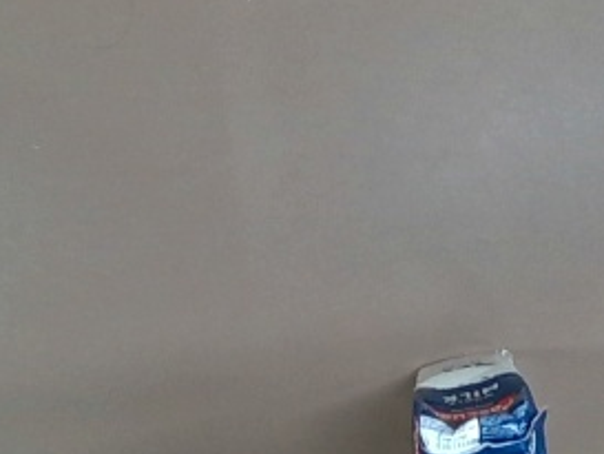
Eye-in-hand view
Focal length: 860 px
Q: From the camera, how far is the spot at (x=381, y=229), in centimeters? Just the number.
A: 66.5
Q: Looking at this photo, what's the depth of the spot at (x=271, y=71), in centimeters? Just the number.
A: 67.5
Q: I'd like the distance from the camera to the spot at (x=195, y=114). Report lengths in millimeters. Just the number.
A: 684
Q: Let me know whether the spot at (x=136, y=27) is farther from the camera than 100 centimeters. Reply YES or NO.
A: NO.
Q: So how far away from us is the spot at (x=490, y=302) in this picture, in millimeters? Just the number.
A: 653
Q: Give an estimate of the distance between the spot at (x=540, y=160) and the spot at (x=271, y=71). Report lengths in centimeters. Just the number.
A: 22.0
